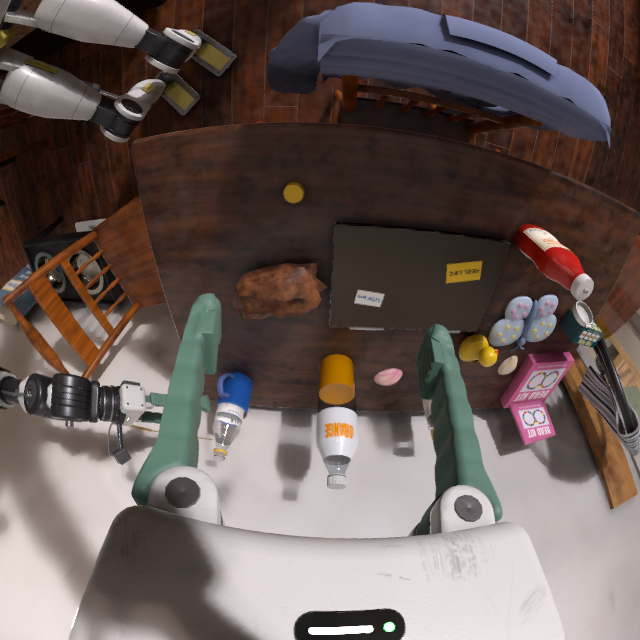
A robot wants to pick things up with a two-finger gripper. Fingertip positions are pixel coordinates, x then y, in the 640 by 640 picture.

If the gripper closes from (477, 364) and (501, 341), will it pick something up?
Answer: Yes

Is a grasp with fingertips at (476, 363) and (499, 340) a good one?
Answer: Yes

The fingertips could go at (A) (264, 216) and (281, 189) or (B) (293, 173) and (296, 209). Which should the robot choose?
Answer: B

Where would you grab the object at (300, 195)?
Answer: [[278, 185], [309, 197]]

